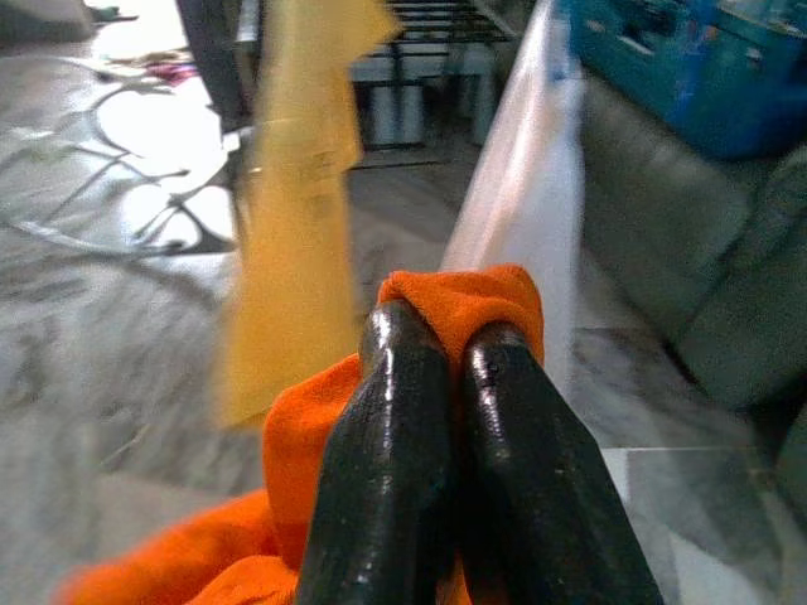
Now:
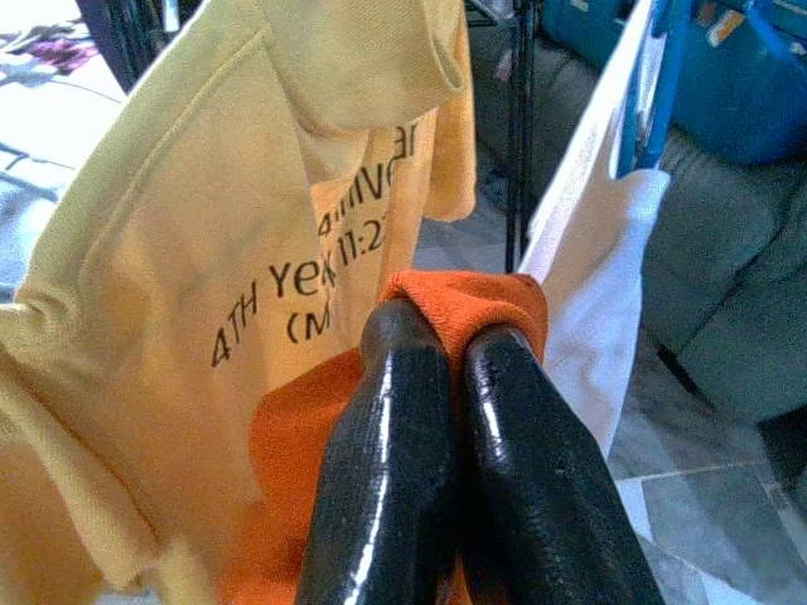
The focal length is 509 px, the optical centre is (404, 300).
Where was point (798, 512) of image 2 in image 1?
[781, 495]
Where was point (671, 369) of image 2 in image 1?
[671, 360]
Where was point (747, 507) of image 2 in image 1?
[728, 485]
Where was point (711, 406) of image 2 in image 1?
[707, 395]
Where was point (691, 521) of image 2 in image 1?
[670, 490]
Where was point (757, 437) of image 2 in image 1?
[749, 426]
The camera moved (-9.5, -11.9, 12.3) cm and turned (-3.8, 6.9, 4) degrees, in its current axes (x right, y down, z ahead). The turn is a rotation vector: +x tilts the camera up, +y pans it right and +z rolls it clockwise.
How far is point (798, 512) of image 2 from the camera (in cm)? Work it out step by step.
In image 1: (781, 495)
Lens distortion: small
With the camera's turn undone = (781, 495) rotated by (3.8, -6.9, -4) degrees = (697, 422)
Parallax in x = 697 - 798 = -101 px
Pixels from centre = 697 - 404 = 293 px
Depth = (focal length * move right - pixels from centre * move ahead) / parallax = (509 * (-9.5) - 293 * 12.3) / (-101) = (-4835.5 - 3603.9) / (-101) = -8439.4 / (-101) = 83.6 cm
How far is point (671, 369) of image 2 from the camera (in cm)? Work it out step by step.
In image 1: (671, 360)
Lens distortion: small
With the camera's turn undone = (671, 360) rotated by (3.8, -6.9, -4) degrees = (598, 308)
Parallax in x = 598 - 671 = -73 px
Pixels from centre = 598 - 404 = 194 px
Depth = (focal length * move right - pixels from centre * move ahead) / parallax = (509 * (-9.5) - 194 * 12.3) / (-73) = (-4835.5 - 2386.2) / (-73) = -7221.7 / (-73) = 98.9 cm
